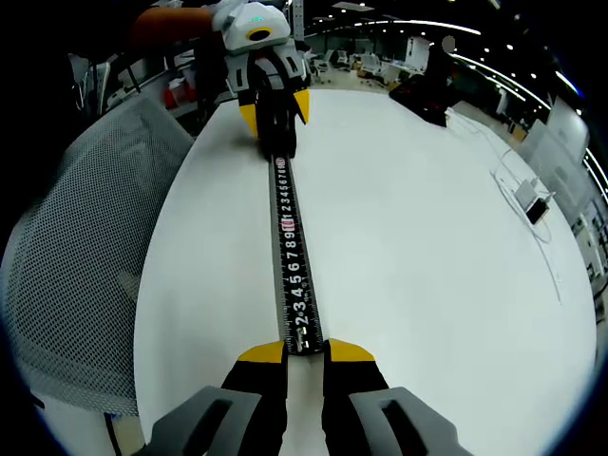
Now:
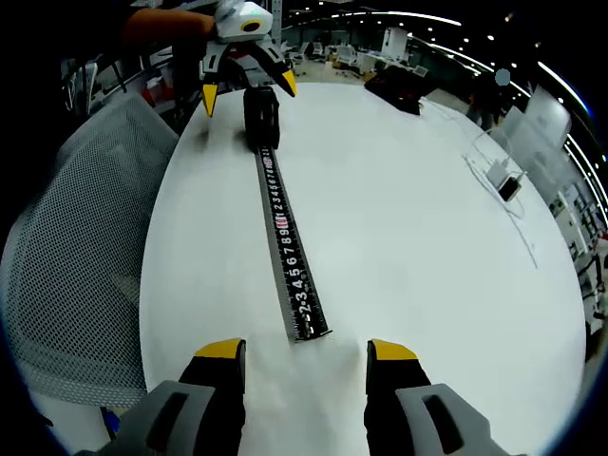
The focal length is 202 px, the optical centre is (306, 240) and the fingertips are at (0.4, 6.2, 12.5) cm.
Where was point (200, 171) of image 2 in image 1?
[210, 178]
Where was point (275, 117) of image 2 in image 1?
[291, 123]
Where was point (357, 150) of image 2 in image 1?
[379, 163]
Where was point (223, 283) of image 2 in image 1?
[223, 287]
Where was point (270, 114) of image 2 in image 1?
[285, 119]
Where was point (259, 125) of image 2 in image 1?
[273, 131]
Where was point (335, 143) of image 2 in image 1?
[356, 154]
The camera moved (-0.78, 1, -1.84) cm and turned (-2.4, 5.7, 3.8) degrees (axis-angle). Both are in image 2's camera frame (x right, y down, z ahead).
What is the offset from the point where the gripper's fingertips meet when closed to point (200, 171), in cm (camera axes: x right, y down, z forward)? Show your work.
Same point in image 1: (210, 178)
Lens distortion: too large to triangulate
Estimated depth ≈ 22.3 cm
Right of the camera ≈ -13.6 cm
Down from the camera ≈ -9.0 cm
Offset = (right, down, depth) − fingertips = (-13.6, -9.0, 22.3) − (0.4, 6.2, 12.5) = (-14.0, -15.2, 9.8) cm
Would closing now pinch that exact spot? no
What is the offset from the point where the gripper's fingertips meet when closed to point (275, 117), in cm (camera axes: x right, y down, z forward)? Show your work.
Same point in image 1: (291, 123)
Lens distortion: too large to triangulate
Estimated depth ≈ 24.2 cm
Right of the camera ≈ -4.3 cm
Down from the camera ≈ -17.4 cm
Offset = (right, down, depth) − fingertips = (-4.3, -17.4, 24.2) − (0.4, 6.2, 12.5) = (-4.7, -23.6, 11.7) cm
Would closing now pinch that exact spot? no
